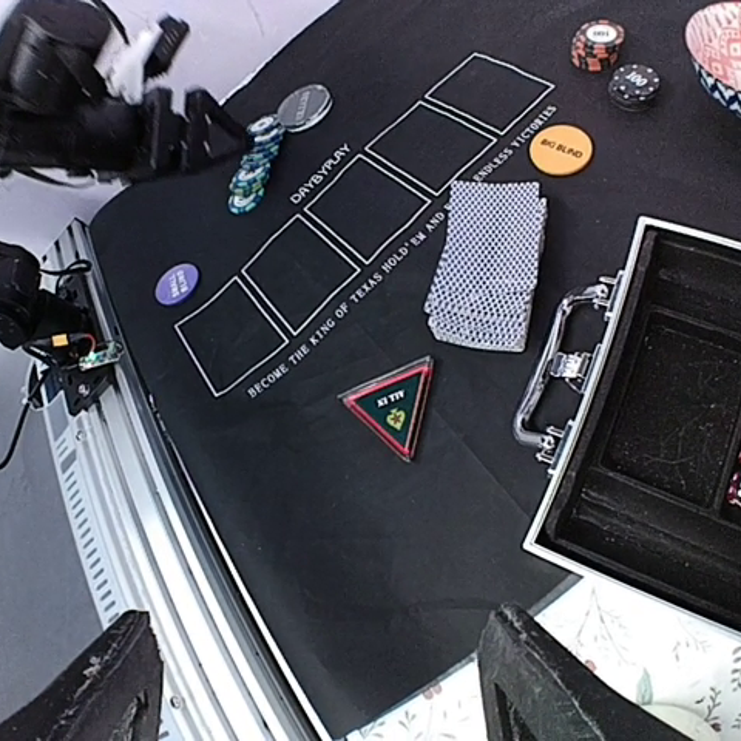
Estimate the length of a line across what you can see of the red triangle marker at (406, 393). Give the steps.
True size ~ 5.7 cm
Edge pixels: (373, 430), (432, 365)
Size in the image = sqrt((432 - 373)**2 + (430 - 365)**2) = 88 px
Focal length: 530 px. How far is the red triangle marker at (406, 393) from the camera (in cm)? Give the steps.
Distance from the camera = focal length * true size / size in the image = 530 * 5.7 / 88 = 34.3 cm
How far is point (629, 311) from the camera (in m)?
0.250
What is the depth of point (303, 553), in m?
0.322
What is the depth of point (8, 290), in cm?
43.5
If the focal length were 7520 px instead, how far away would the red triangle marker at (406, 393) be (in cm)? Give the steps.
Distance from the camera = focal length * true size / size in the image = 7520 * 5.7 / 88 = 487.1 cm
